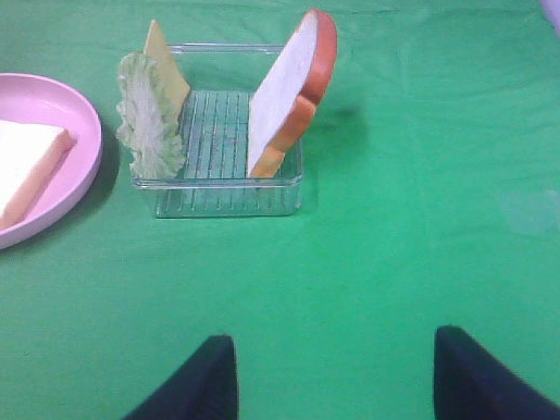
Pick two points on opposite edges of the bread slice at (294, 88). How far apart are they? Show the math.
True span ≈ 13.9 cm
Opposite edges: (246, 164), (334, 26)
Apparent span = √((334 − 246)² + (164 − 26)²) = 164 px
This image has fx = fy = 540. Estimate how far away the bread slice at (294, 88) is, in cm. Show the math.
Depth = focal length × true span / apparent span = 540 × 13.9 / 164 = 45.8 cm
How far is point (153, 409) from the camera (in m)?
0.086
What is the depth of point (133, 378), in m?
0.364
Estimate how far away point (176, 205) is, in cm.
44.3
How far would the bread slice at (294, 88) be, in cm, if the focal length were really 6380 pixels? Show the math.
Depth = focal length × true span / apparent span = 6380 × 13.9 / 164 = 540.7 cm
